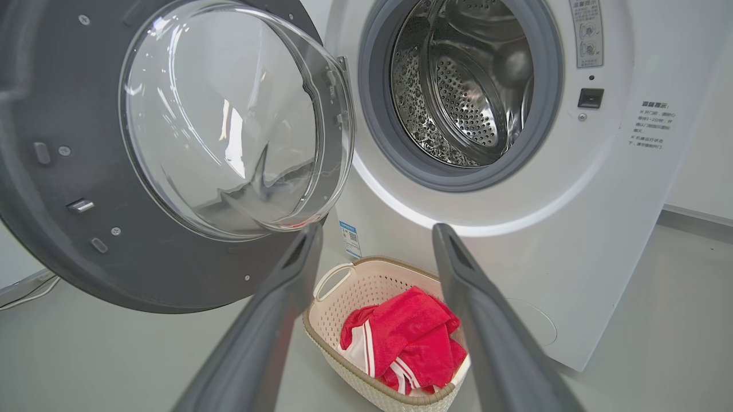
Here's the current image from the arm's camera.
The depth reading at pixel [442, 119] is 47.1 centimetres.
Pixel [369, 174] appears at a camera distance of 59.2 centimetres.
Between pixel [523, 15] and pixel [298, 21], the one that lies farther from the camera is pixel [298, 21].
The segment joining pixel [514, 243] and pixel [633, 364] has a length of 34.3 centimetres.
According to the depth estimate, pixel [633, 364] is 47.9 centimetres from the camera.
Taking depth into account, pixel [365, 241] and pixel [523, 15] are 53.0 centimetres apart.
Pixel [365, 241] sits 72.0 centimetres from the camera.
